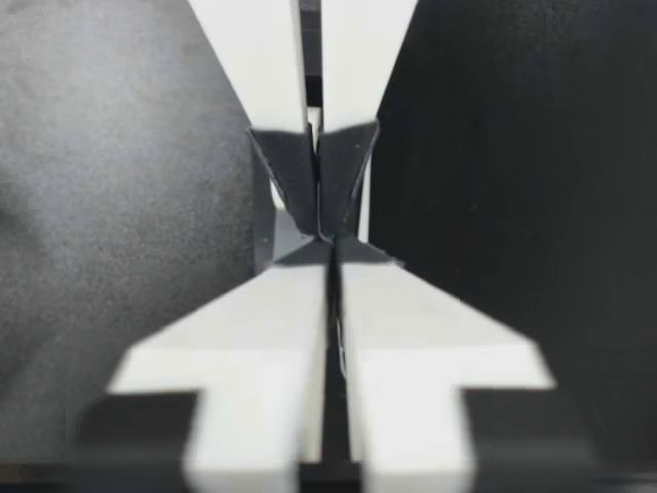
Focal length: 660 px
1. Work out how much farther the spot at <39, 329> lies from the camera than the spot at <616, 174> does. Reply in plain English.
The additional distance from the camera to the spot at <39, 329>, beyond the spot at <616, 174>, is 5.5 centimeters.
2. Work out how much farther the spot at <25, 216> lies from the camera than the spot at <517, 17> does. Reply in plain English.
The additional distance from the camera to the spot at <25, 216>, beyond the spot at <517, 17>, is 5.2 centimeters.
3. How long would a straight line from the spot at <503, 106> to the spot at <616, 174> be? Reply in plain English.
A string stretched from the spot at <503, 106> to the spot at <616, 174> would measure 6.9 centimeters.
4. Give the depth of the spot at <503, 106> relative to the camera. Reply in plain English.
The estimated depth of the spot at <503, 106> from the camera is 34.1 centimeters.
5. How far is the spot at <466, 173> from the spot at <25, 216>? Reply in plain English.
Measured point to point, the spot at <466, 173> and the spot at <25, 216> are 25.5 centimeters apart.
